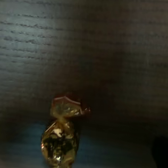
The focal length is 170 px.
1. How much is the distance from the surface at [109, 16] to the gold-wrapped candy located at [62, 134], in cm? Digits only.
6.4
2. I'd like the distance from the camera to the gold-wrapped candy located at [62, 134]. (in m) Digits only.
0.089
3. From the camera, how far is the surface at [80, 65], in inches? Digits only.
3.6
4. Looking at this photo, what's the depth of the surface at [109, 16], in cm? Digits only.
8.7
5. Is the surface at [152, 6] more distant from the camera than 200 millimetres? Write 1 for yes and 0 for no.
0
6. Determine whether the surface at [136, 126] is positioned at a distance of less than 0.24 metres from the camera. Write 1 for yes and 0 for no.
1
